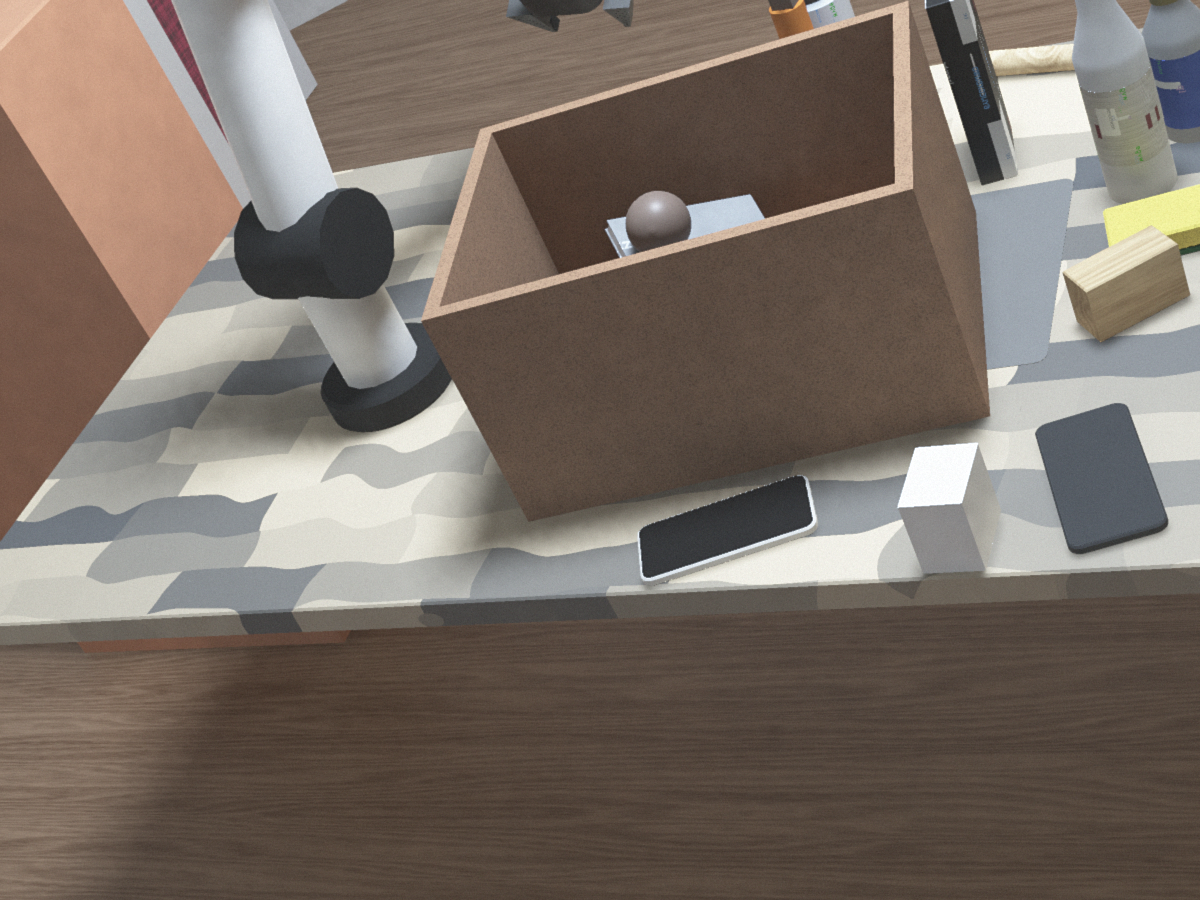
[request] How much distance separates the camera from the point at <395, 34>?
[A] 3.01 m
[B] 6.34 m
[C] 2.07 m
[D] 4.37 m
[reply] [D] 4.37 m
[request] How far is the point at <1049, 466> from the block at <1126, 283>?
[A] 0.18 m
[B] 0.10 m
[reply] [A] 0.18 m
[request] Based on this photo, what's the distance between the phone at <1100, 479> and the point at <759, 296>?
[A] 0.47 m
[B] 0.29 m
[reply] [B] 0.29 m
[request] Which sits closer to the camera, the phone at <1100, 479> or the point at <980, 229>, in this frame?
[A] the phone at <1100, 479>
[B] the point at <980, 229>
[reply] [A] the phone at <1100, 479>
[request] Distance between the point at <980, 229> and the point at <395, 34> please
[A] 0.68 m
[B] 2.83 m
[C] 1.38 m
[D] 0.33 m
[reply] [B] 2.83 m
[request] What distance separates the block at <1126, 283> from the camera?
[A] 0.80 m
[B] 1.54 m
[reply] [B] 1.54 m
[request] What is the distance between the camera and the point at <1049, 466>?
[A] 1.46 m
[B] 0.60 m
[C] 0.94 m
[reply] [A] 1.46 m
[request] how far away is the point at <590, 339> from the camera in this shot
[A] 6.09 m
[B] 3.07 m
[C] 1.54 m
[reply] [C] 1.54 m
